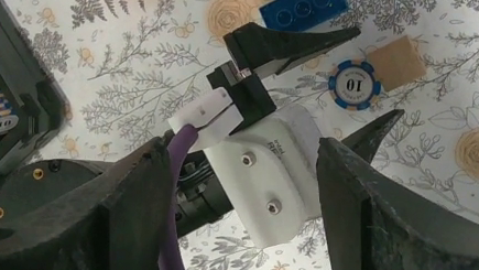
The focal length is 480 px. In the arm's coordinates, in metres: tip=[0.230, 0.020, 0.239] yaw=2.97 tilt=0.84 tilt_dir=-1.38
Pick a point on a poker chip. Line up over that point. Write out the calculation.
Poker chip: at (355, 86)
Where the gripper would land: (268, 132)
Offset right in the image ~ -0.002 m
Offset up in the image ~ -0.004 m
Image right, in the arm's axes = (cos(yaw), sin(yaw)) = (cos(2.97), sin(2.97)) = (-0.985, 0.171)
Image up, in the arm's axes = (-sin(yaw), cos(yaw)) = (-0.171, -0.985)
Move = offset right * image right + offset up * image up = -0.002 * (-0.985, 0.171) + (-0.004) * (-0.171, -0.985) = (0.003, 0.004) m
New position = tip + move = (0.230, 0.020) + (0.003, 0.004) = (0.233, 0.024) m
Length of the move = sqrt(0.003**2 + 0.004**2) = 0.005 m
Lined up before moving (within 0.02 m)? 0.005 < 0.02, so yes
